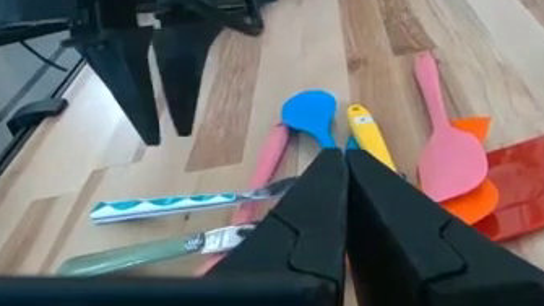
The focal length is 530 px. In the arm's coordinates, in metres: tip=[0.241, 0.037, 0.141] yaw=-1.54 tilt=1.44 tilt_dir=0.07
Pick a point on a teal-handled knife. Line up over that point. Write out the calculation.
Teal-handled knife: pixel (117, 210)
Going straight down, the gripper lands: below the image
Gap right in the image ≈ -0.179 m
Gap up in the image ≈ 0.195 m
Image right, in the arm's axes = (cos(yaw), sin(yaw)) = (cos(-1.54), sin(-1.54)) = (0.031, -1.000)
Image up, in the arm's axes = (-sin(yaw), cos(yaw)) = (1.000, 0.031)
Move = gap right * image right + gap up * image up = -0.179 * (0.031, -1.000) + 0.195 * (1.000, 0.031) = (0.189, 0.185) m
Goal = tip + move = (0.241, 0.037) + (0.189, 0.185) = (0.430, 0.222) m
Length of the move = sqrt(0.189^2 + 0.185^2) = 0.264 m
Lined up to begin with (within 0.02 m)? 0.264 >= 0.02, so no
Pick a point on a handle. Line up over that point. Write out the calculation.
Handle: pixel (106, 262)
Going straight down, the gripper lands: below the image
Gap right in the image ≈ -0.174 m
Gap up in the image ≈ 0.150 m
Image right, in the arm's axes = (cos(yaw), sin(yaw)) = (cos(-1.54), sin(-1.54)) = (0.031, -1.000)
Image up, in the arm's axes = (-sin(yaw), cos(yaw)) = (1.000, 0.031)
Move = gap right * image right + gap up * image up = -0.174 * (0.031, -1.000) + 0.150 * (1.000, 0.031) = (0.145, 0.179) m
Goal = tip + move = (0.241, 0.037) + (0.145, 0.179) = (0.386, 0.216) m
Length of the move = sqrt(0.145^2 + 0.179^2) = 0.230 m
Lined up to begin with (within 0.02 m)? 0.230 >= 0.02, so no
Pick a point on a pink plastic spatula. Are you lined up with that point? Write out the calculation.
Pink plastic spatula: pixel (452, 160)
Going straight down, the gripper lands: below the image
Gap right in the image ≈ 0.047 m
Gap up in the image ≈ 0.159 m
Image right, in the arm's axes = (cos(yaw), sin(yaw)) = (cos(-1.54), sin(-1.54)) = (0.031, -1.000)
Image up, in the arm's axes = (-sin(yaw), cos(yaw)) = (1.000, 0.031)
Move = gap right * image right + gap up * image up = 0.047 * (0.031, -1.000) + 0.159 * (1.000, 0.031) = (0.160, -0.042) m
Goal = tip + move = (0.241, 0.037) + (0.160, -0.042) = (0.401, -0.005) m
Length of the move = sqrt(0.160^2 + (-0.042)^2) = 0.165 m
Lined up (within 0.02 m)? 0.165 >= 0.02, so no
